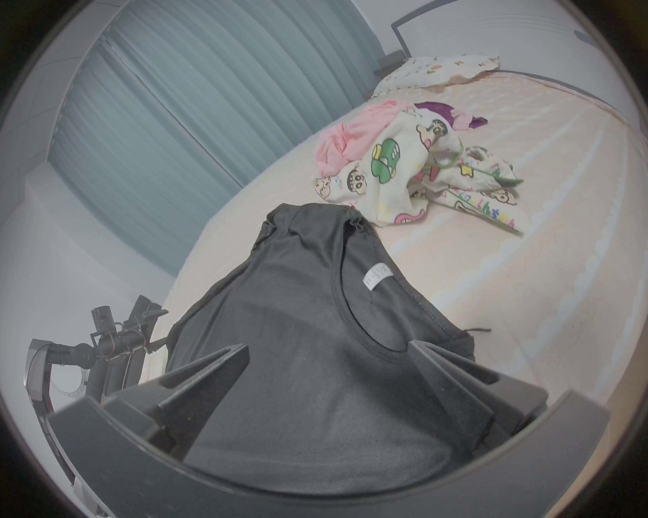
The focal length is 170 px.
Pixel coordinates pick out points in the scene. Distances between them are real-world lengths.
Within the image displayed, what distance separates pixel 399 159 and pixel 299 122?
1.481 m

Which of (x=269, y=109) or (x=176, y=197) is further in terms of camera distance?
(x=176, y=197)

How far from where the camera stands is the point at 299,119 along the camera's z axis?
1.183 metres

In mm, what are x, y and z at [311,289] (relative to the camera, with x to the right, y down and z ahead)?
(-15, 38, 220)

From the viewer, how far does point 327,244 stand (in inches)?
9.59

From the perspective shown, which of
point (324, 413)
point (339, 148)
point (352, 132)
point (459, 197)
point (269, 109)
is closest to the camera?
point (324, 413)

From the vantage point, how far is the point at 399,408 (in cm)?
9.9

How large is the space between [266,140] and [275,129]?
0.365 feet

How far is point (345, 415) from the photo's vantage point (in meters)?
0.115

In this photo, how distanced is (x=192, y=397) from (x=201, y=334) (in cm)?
35.6

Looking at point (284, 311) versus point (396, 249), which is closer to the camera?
point (396, 249)

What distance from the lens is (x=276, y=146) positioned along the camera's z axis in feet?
4.251

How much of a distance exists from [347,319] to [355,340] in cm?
2.3

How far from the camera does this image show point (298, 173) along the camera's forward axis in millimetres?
558

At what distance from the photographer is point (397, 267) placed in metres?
0.175

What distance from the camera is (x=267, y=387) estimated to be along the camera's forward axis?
0.551ft

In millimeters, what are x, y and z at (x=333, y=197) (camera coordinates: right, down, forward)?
(16, -102, 276)

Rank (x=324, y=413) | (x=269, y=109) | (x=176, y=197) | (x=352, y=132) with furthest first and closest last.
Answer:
(x=176, y=197) > (x=269, y=109) > (x=352, y=132) > (x=324, y=413)

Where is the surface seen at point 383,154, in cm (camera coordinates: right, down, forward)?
(6.6, -11.5, 17.0)

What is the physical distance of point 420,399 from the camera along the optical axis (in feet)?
0.310

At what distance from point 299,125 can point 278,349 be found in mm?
1588

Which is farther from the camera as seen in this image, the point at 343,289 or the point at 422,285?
the point at 343,289

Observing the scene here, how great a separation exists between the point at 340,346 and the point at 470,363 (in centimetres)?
12.0
